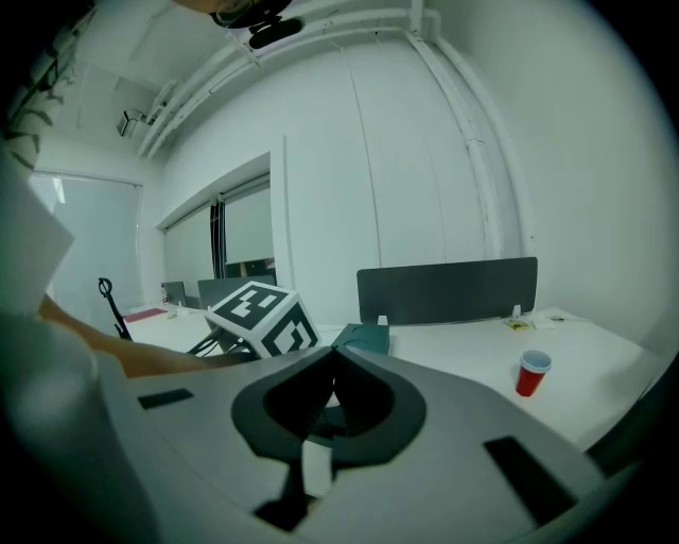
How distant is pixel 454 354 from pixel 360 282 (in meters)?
0.42

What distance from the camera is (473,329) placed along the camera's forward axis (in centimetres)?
48.1

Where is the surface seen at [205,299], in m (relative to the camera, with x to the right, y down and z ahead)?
(-1.016, 0.223, 1.002)

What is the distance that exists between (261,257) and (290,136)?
33.41 inches

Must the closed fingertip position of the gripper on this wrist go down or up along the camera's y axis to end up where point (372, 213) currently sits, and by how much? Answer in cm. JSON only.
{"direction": "up", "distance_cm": 32.0}

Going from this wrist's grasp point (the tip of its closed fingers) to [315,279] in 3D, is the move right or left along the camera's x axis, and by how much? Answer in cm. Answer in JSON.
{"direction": "left", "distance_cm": 11.4}

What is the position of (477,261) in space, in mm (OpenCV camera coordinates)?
(534, -30, 500)

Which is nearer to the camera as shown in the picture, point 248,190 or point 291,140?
point 291,140

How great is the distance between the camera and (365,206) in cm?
72.6

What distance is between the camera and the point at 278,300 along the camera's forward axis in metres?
0.14

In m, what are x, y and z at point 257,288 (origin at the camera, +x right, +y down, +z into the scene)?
(-0.084, 0.019, 0.154)

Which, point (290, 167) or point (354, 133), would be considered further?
point (290, 167)

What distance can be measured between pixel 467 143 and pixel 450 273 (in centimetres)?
65.7

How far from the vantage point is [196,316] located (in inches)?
36.25

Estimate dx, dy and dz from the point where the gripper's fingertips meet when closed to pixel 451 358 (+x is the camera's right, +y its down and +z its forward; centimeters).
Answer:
(33.2, 20.3, 26.5)

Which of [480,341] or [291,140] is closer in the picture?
[480,341]

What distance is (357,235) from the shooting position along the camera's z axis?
750 mm

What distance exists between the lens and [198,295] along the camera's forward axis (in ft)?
4.49

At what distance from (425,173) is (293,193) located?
691 mm

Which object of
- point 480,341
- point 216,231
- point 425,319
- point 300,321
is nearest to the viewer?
point 300,321

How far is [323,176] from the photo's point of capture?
0.77 m

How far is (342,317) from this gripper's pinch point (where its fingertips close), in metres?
0.73

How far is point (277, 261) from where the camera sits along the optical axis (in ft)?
2.82

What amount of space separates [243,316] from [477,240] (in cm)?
89.1

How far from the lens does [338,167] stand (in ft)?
2.43

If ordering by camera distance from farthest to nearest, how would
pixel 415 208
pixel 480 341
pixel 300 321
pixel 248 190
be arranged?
pixel 248 190 → pixel 415 208 → pixel 480 341 → pixel 300 321

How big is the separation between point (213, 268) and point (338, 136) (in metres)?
1.45
